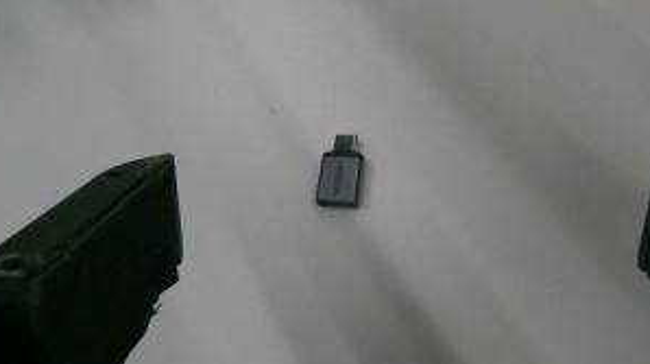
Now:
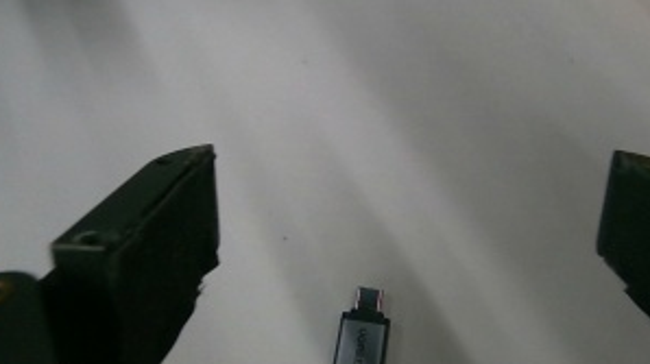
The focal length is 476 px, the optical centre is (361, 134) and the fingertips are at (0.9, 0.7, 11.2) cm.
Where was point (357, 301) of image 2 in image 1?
[333, 146]
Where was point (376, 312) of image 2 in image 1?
[350, 151]
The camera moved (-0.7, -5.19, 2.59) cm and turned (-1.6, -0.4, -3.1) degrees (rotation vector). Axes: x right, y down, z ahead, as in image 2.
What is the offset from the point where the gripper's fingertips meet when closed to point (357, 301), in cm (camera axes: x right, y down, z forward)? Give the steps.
In image 1: (333, 146)
Lens distortion: small
Corrected for the turn = (333, 146) rotated by (1.6, 0.4, 3.1) degrees = (336, 131)
Disparity in y = 131 − 301 = -170 px
Pixels from centre = 131 − 134 = -3 px
Depth = (focal length × move down − pixels from centre × move ahead) ÷ disparity = (476 × (-5.19) − (-3) × 2.59) ÷ (-170) = (-2470.44 − (-7.77)) ÷ (-170) = -2462.67 ÷ (-170) = 14.5 cm
Right of the camera = (x − centre x) × depth ÷ focal length = (357 − 361) × 14.5 ÷ 476 = -0.1 cm
Down from the camera = (y − centre y) × depth ÷ focal length = (301 − 134) × 14.5 ÷ 476 = 5.1 cm
From the fingertips = (right, down, depth) − fingertips = (-0.1, 5.1, 14.5) − (0.9, 0.7, 11.2) = (-1.0, 4.4, 3.3) cm
If I closed now, would that point be between the fingertips? no
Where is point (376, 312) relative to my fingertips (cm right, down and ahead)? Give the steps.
In image 1: (350, 151)
Lens distortion: small
Corrected for the turn = (350, 151) rotated by (1.6, 0.4, 3.1) degrees = (353, 137)
Disparity in y = 137 − 312 = -175 px
Pixels from centre = 137 − 134 = 3 px
Depth = (focal length × move down − pixels from centre × move ahead) ÷ disparity = (476 × (-5.19) − 3 × 2.59) ÷ (-175) = (-2470.44 − 7.77) ÷ (-175) = -2478.21 ÷ (-175) = 14.2 cm
Right of the camera = (x − centre x) × depth ÷ focal length = (376 − 361) × 14.2 ÷ 476 = 0.4 cm
Down from the camera = (y − centre y) × depth ÷ focal length = (312 − 134) × 14.2 ÷ 476 = 5.3 cm
From the fingertips = (right, down, depth) − fingertips = (0.4, 5.3, 14.2) − (0.9, 0.7, 11.2) = (-0.5, 4.6, 3.0) cm
If I closed now, would that point be between the fingertips? no
